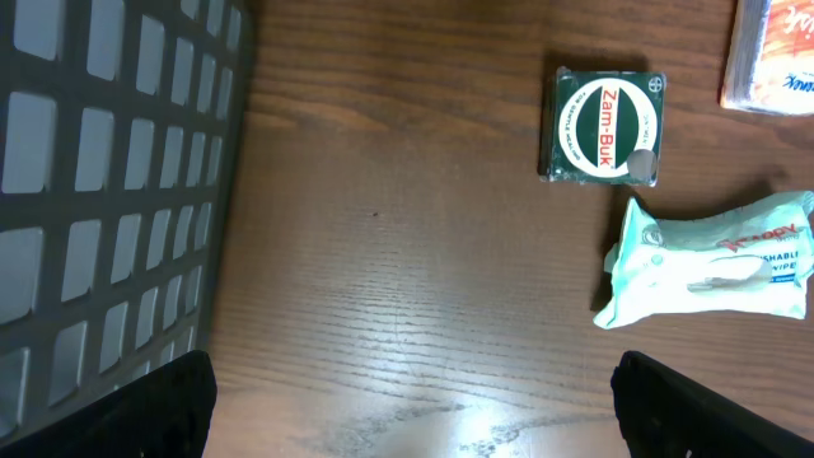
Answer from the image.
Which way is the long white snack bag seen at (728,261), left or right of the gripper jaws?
right
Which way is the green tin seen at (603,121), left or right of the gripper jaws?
right
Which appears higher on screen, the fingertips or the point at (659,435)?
the fingertips
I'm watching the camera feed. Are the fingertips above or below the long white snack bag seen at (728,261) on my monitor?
below
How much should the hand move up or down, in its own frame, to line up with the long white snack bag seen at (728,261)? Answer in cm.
down: 4.2 cm
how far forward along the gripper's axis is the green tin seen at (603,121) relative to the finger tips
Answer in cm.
16.5 cm
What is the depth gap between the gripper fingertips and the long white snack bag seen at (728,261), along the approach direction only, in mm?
124 mm
